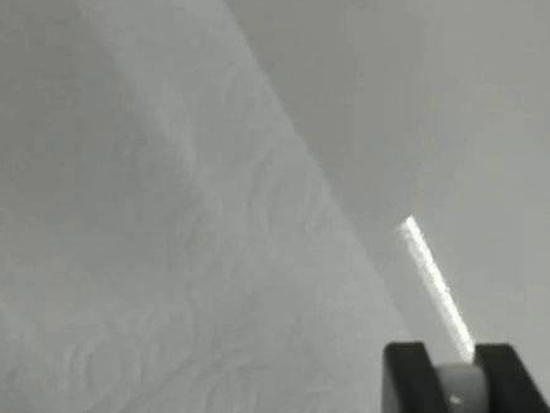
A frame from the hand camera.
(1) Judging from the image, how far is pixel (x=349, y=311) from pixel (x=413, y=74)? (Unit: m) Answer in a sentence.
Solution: The direct distance between pixel (x=349, y=311) and pixel (x=413, y=74) works out to 0.073 m.
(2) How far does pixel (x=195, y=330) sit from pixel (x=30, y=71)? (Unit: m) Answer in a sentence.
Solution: As the crow flies, pixel (x=30, y=71) to pixel (x=195, y=330) is 0.087 m.
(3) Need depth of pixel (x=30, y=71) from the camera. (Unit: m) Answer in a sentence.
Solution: Pixel (x=30, y=71) lies at roughly 0.235 m from the camera.
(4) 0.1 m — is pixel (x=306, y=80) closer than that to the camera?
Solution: no
